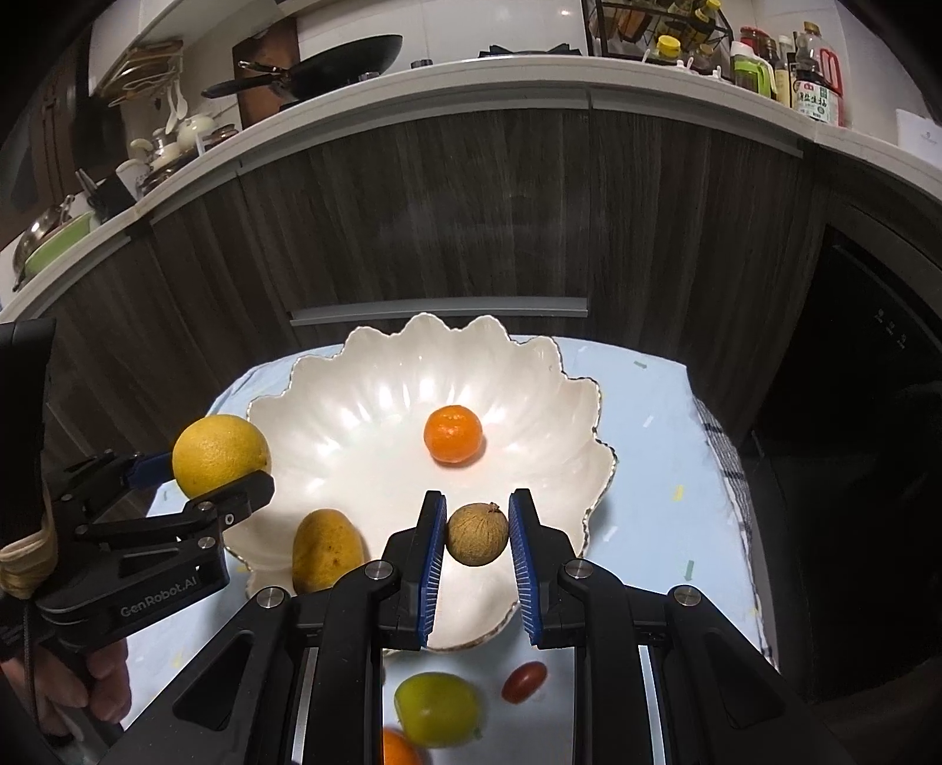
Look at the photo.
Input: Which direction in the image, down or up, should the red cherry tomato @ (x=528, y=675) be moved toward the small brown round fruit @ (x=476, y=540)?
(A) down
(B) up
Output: B
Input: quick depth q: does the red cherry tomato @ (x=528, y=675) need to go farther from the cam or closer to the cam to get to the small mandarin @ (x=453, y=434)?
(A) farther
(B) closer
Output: A
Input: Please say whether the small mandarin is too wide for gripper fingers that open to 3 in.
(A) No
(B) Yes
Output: A
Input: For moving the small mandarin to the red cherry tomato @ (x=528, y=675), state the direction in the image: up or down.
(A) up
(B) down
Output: B
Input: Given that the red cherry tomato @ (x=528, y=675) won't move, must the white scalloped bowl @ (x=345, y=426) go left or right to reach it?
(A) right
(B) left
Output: A
